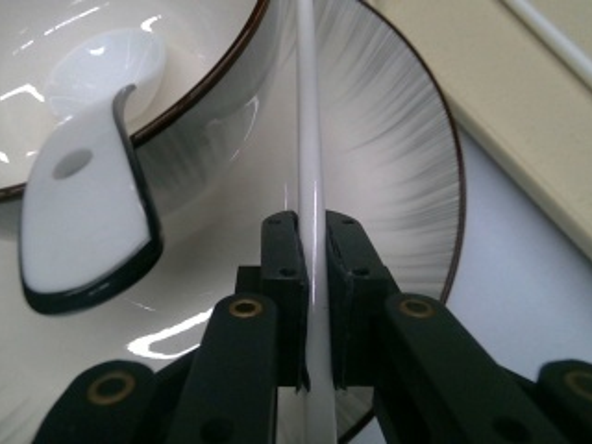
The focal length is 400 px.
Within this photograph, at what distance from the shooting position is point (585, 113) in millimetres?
147

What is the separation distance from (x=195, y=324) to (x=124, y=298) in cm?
2.5

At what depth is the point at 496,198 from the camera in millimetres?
139

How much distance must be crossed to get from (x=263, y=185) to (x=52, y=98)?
7.5 cm

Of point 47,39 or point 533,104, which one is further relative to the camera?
point 533,104

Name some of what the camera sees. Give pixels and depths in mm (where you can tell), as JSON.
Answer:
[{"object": "white chopstick", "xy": [308, 139]}, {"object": "striped plate", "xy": [400, 174], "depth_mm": 127}]

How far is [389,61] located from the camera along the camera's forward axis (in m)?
0.13

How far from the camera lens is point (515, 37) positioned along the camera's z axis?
162mm

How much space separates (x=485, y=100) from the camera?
0.496 ft

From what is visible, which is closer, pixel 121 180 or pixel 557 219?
pixel 121 180

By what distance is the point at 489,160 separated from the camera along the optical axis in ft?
0.47

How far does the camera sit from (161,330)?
0.12 metres

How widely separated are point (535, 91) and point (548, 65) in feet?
0.04

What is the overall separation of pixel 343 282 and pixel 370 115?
0.08 metres

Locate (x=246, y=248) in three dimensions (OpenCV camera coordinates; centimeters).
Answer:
(-1.6, 0.9, 13.0)

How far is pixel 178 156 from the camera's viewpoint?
7.8 cm

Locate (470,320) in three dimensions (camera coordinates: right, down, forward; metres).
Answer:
(0.052, 0.030, 0.125)

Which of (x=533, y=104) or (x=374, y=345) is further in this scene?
(x=533, y=104)
